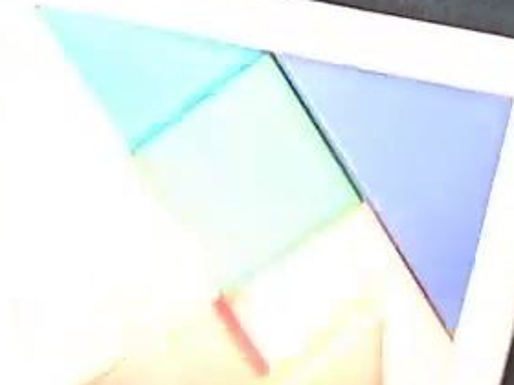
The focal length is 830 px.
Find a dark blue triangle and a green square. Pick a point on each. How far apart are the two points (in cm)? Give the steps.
Dark blue triangle: pixel (415, 143), depth ≈ 16.9 cm
Green square: pixel (245, 171), depth ≈ 17.8 cm
Gap across the image ≈ 3.5 cm
Depth gap = 17.8 - 16.9 = 0.9 cm
Total distance = sqrt(gap across the image^2 + depth gap^2) = sqrt(3.5^2 + 0.9^2) = 3.6 cm
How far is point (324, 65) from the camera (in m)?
0.170
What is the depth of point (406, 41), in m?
0.166
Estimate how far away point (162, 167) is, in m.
0.180
